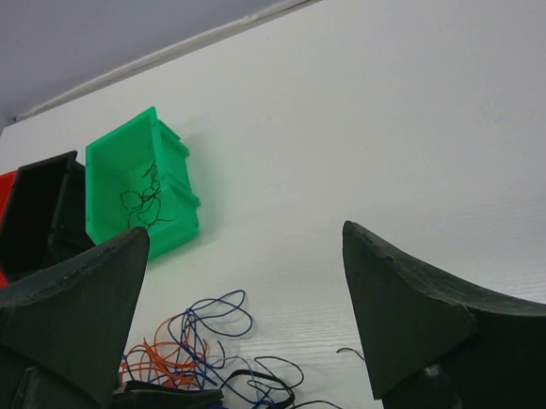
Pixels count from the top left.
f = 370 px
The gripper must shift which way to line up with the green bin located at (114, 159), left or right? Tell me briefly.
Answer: That's left.
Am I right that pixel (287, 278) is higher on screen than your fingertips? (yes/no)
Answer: No.
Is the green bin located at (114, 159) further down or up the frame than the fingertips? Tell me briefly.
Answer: The green bin located at (114, 159) is further up in the frame.
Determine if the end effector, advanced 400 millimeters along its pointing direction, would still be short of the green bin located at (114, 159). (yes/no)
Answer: no
